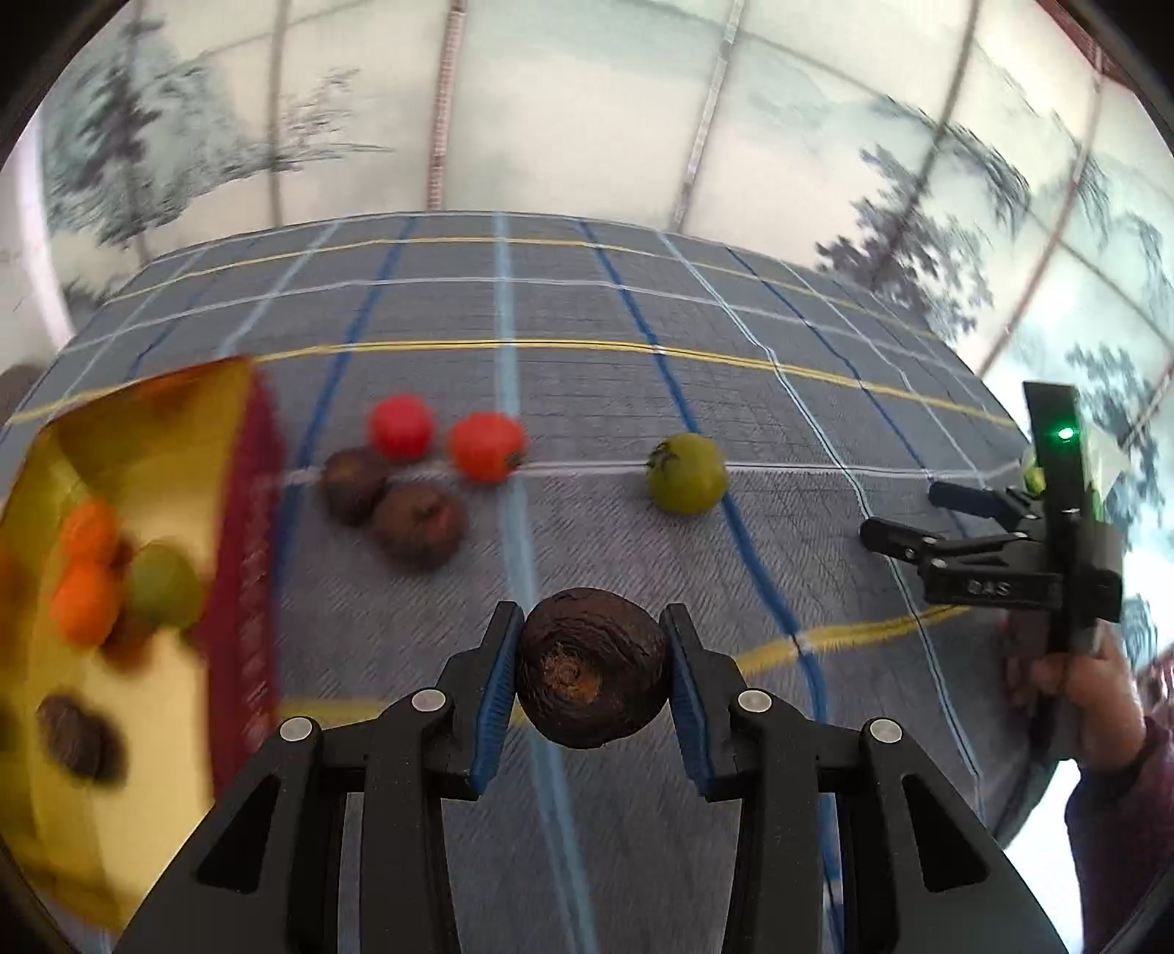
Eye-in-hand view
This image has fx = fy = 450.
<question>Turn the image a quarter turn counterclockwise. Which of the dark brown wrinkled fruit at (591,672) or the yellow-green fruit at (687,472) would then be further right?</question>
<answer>The dark brown wrinkled fruit</answer>
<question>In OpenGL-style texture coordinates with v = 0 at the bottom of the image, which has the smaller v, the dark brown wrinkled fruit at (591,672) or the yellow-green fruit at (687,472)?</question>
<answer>The dark brown wrinkled fruit</answer>
